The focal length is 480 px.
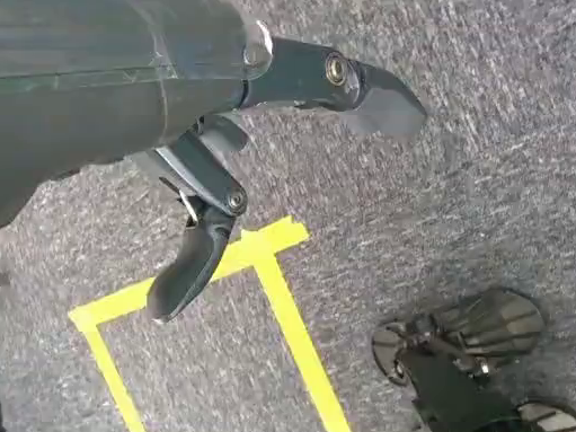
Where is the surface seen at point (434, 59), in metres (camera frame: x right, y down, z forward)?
(0.157, -0.168, 0.510)

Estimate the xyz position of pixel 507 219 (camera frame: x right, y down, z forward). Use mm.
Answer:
(231, 4, 492)

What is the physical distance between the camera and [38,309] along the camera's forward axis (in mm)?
830

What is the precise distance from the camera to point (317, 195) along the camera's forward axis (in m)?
0.586

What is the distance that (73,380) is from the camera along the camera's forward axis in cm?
81.9

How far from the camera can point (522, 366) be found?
0.499 meters

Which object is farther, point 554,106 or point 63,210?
point 63,210

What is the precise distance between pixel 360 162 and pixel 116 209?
0.372m

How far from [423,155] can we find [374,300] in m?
0.178

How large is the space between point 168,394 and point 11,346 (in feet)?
1.127

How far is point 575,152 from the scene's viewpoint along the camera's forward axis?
0.458 m

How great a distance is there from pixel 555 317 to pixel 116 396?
65.2 centimetres

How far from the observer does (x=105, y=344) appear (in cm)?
77.1

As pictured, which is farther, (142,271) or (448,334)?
(142,271)

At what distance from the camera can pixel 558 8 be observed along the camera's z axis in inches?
17.77

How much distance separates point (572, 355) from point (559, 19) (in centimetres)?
33.8

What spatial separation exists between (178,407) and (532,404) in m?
0.491

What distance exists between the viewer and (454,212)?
0.516 m

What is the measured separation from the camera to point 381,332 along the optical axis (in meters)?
0.559

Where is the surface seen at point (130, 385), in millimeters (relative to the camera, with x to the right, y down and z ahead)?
(-245, 264, 762)

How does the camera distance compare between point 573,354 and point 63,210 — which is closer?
point 573,354
